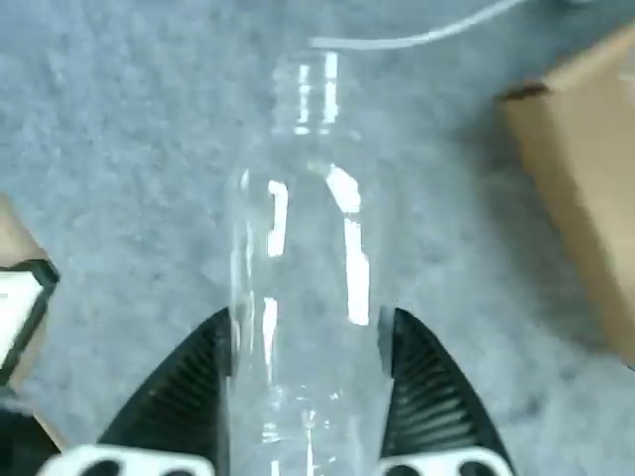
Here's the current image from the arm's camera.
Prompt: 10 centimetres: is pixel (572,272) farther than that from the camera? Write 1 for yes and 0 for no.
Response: 1

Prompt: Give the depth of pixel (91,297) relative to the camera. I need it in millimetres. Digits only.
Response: 203

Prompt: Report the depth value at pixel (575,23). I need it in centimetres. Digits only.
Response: 18.4

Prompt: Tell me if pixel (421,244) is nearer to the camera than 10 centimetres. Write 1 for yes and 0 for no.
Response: 0

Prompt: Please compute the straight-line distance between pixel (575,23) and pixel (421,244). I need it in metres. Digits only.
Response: 0.111

